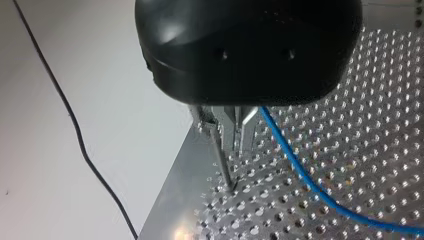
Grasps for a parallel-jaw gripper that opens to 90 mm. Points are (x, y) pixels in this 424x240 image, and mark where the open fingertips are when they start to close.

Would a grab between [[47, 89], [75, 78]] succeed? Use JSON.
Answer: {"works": true}

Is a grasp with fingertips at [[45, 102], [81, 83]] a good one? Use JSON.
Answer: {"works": true}

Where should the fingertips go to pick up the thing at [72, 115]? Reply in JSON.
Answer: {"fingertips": [[55, 102], [74, 93]]}

